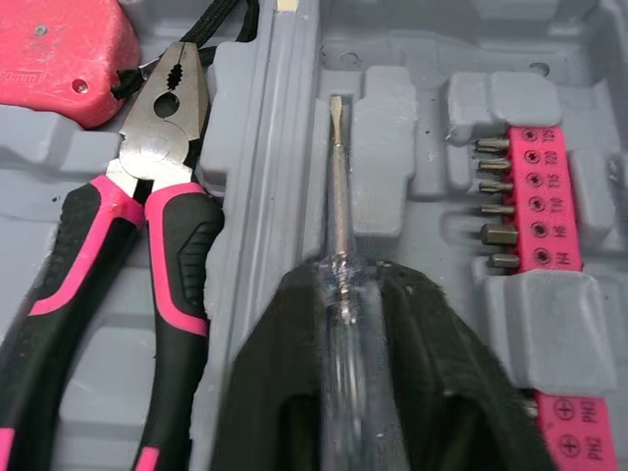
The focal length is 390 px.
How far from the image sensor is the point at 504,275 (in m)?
0.110

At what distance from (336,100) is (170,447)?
0.109m

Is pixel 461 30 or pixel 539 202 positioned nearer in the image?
pixel 539 202

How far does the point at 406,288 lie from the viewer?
7.8 cm

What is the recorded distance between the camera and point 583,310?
9.9 centimetres

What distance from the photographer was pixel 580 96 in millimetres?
129

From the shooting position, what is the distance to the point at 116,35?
0.437ft

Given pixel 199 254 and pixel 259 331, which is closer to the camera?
pixel 259 331

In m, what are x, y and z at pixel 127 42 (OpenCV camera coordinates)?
(-0.068, -0.069, 0.137)

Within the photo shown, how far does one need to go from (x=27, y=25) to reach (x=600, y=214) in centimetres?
19.5

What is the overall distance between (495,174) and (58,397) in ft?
0.455

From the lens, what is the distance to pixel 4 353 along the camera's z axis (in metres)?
0.100

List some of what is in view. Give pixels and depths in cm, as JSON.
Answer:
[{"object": "pliers", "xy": [162, 148], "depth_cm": 11.9}, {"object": "screwdriver", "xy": [337, 187], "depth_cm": 11.3}]

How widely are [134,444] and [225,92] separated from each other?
0.350ft

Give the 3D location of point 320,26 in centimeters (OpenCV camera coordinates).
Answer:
(0.1, -7.6, 14.0)

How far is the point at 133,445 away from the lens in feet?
0.317

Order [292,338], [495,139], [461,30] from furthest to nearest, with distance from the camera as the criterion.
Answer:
[461,30] > [495,139] > [292,338]

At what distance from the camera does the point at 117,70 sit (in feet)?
0.433
